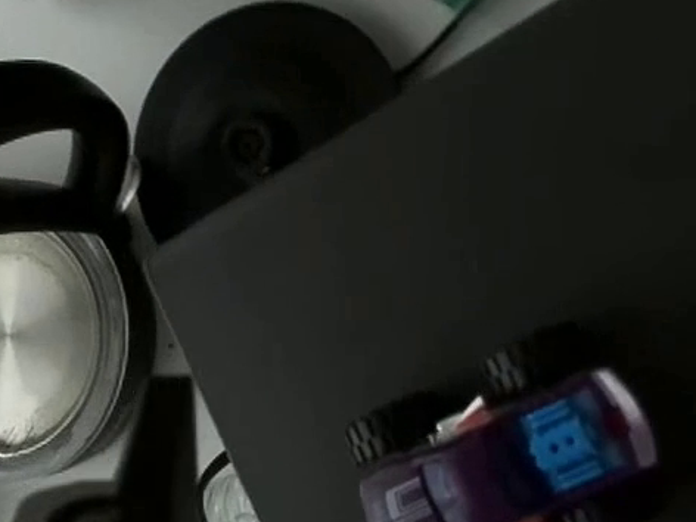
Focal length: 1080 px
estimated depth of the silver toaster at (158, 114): silver toaster not found
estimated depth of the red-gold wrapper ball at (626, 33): not in frame
lens-to-black-handled kettle distance: 54cm
can see the truck: yes
